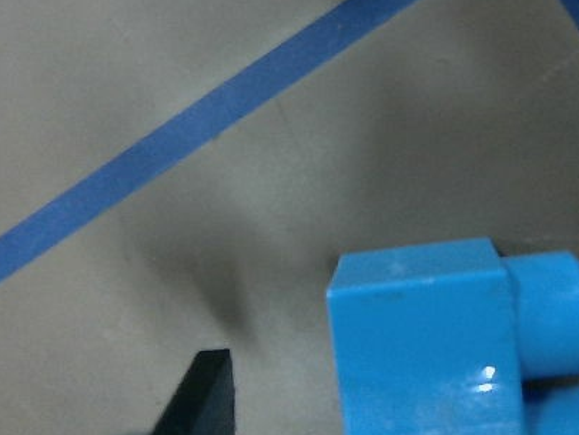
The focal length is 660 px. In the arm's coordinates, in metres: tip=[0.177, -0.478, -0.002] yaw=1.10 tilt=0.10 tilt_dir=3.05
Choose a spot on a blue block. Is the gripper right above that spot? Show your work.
Blue block: at (442, 327)
Where the gripper would land: (438, 361)
Gap right in the picture ≈ 0.001 m
Gap up in the picture ≈ 0.016 m
Picture right, in the arm's axes = (cos(yaw), sin(yaw)) = (cos(1.10), sin(1.10)) = (0.454, 0.891)
Picture up, in the arm's axes = (-sin(yaw), cos(yaw)) = (-0.891, 0.454)
Move = gap right · picture right + gap up · picture up = 0.001 · (0.454, 0.891) + 0.016 · (-0.891, 0.454) = (-0.014, 0.008) m
New position = tip + move = (0.177, -0.478) + (-0.014, 0.008) = (0.163, -0.470) m
Distance to move = √((-0.014)² + 0.008²) = 0.016 m
Lined up (within 0.02 m)? 0.016 < 0.02, so yes
